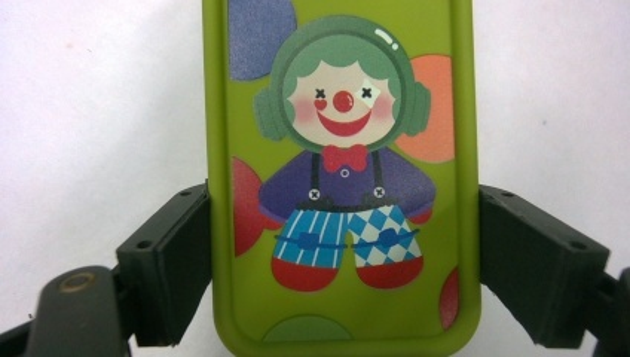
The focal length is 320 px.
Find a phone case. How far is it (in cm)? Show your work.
Location: (339, 84)
Edge pixels: (209, 179), (476, 175)
Size in pixels = sqrt((476 - 209)**2 + (179 - 175)**2) = 267 px
Physical size ~ 6.8 cm
Depth = focal length * physical size / size in pixels = 320 * 6.8 / 267 = 8.1 cm
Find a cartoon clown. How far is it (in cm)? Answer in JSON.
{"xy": [348, 197], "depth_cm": 8.1}
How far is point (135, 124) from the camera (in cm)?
14.7
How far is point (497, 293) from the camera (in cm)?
7.8
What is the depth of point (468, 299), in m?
0.083
